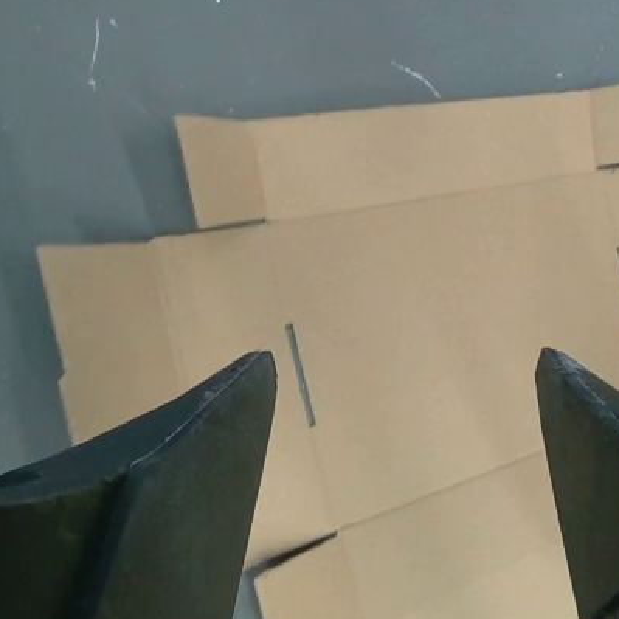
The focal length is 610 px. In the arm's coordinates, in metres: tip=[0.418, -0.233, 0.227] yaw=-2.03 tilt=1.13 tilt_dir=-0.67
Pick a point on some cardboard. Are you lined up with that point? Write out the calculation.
Cardboard: at (407, 248)
Going straight down, the gripper lands at: (259, 396)
Offset right in the picture ≈ 0.088 m
Offset up in the picture ≈ 0.093 m
Picture right, in the arm's axes = (cos(yaw), sin(yaw)) = (cos(-2.03), sin(-2.03)) = (-0.443, -0.896)
Picture up, in the arm's axes = (-sin(yaw), cos(yaw)) = (0.896, -0.443)
Move = offset right * picture right + offset up * picture up = 0.088 * (-0.443, -0.896) + 0.093 * (0.896, -0.443) = (0.044, -0.120) m
New position = tip + move = (0.418, -0.233) + (0.044, -0.120) = (0.462, -0.353) m
Length of the move = sqrt(0.044^2 + (-0.120)^2) = 0.128 m
Lined up (within 0.02 m)? 0.128 >= 0.02, so no
